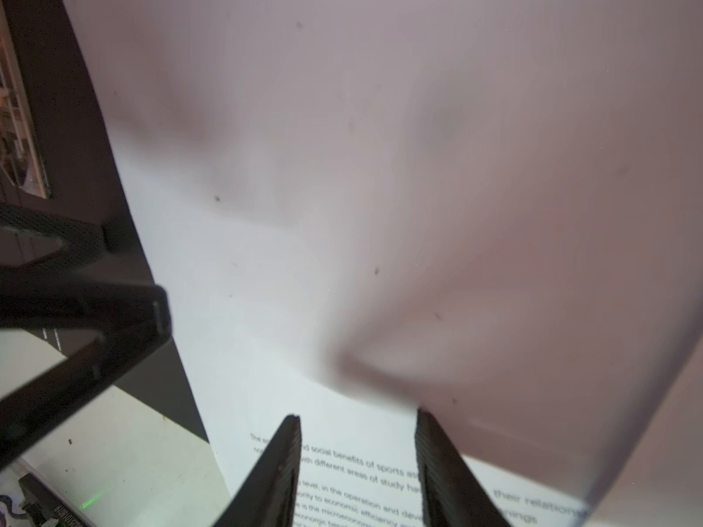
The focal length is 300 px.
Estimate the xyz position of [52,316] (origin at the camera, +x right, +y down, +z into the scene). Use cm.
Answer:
(-6.3, 1.0, 6.2)

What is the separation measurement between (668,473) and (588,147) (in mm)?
76

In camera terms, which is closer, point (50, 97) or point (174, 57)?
point (174, 57)

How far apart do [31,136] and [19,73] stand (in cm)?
2.5

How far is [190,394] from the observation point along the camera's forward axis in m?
0.153

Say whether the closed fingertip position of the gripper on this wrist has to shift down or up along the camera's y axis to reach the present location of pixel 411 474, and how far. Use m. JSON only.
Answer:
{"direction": "down", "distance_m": 0.020}

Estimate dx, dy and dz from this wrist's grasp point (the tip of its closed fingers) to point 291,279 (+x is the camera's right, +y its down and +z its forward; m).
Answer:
(-0.020, -0.045, 0.007)

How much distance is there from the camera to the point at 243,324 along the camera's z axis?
0.119 m

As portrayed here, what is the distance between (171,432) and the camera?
0.583 ft

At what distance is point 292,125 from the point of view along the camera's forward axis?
0.084 metres

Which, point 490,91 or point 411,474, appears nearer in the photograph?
point 490,91

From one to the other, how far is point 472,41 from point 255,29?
57 millimetres

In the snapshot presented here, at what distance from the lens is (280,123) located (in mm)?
85

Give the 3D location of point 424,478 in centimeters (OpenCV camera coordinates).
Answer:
(2.1, 5.8, 8.5)

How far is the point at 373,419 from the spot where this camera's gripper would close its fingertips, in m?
0.014

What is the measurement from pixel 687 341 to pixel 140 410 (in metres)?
0.249

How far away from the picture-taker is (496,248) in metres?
0.073

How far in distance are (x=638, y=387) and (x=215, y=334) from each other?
140 millimetres

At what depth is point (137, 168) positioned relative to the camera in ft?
0.388

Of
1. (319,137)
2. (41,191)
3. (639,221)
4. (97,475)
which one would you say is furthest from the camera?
(97,475)

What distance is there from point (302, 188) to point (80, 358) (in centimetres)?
6.7

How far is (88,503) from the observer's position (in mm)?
297

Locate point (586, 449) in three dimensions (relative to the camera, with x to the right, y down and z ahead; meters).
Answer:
(0.063, 0.046, 0.078)

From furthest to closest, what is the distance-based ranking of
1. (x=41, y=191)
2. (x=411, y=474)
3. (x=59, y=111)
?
(x=41, y=191) → (x=59, y=111) → (x=411, y=474)

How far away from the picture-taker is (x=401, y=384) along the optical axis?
96 mm

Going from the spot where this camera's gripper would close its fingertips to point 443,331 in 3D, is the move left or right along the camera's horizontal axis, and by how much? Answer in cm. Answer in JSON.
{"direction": "right", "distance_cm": 2.7}
